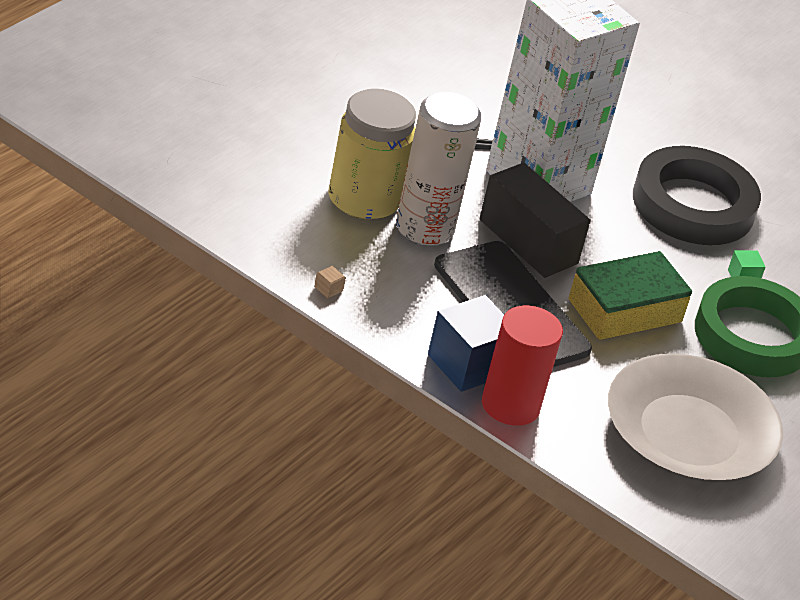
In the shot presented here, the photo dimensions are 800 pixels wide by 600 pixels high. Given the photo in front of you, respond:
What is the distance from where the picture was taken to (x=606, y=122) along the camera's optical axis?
202.9cm

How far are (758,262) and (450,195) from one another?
0.940ft

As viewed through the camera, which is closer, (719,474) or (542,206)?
(719,474)

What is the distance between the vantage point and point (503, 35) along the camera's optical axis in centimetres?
226.1

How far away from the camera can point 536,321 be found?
1806 mm

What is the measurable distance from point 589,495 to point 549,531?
0.89 meters

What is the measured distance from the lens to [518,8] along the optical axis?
7.553ft

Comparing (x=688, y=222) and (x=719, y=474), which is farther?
(x=688, y=222)

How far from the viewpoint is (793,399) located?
1921 millimetres

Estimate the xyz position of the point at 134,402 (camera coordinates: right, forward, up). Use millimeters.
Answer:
(-317, 2724, -123)

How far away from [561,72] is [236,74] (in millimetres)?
344

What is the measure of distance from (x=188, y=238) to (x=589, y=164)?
374 mm

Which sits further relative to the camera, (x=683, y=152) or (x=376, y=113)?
(x=683, y=152)

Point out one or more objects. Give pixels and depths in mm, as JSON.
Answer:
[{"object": "block", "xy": [746, 264], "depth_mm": 2012}]

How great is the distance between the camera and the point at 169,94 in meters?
2.10

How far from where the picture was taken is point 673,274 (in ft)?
6.43

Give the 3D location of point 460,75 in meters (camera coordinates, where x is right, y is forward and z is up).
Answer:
(0.058, 2.197, 0.216)

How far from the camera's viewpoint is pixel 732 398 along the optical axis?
189.3cm
